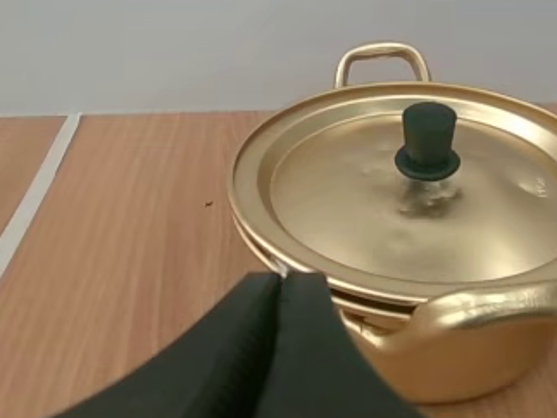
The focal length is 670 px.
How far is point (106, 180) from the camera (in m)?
0.413
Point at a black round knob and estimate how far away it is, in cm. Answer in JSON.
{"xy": [426, 158], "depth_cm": 27.8}
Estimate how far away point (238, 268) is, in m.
0.345
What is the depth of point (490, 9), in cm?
47.0
